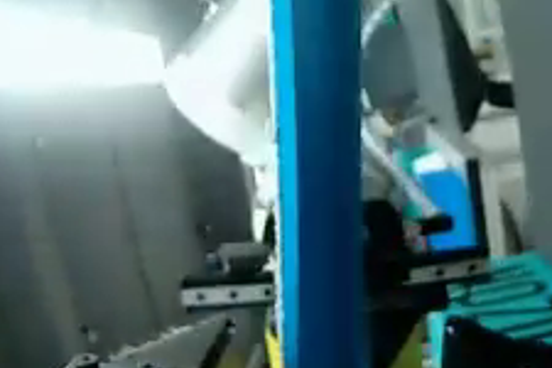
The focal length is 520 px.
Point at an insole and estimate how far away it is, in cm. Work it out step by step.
Pixel: (320, 229)
Edge pixels: (279, 249), (362, 247)
Size in pixels = √((362 - 279)² + (249 - 247)²) = 83 px
Physical size ≈ 1.3 cm
Distance from the camera = focal length · physical size / size in pixels = 520 · 1.3 / 83 = 8.1 cm
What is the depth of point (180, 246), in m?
4.873
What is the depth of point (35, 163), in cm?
299.4
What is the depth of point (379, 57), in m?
2.318
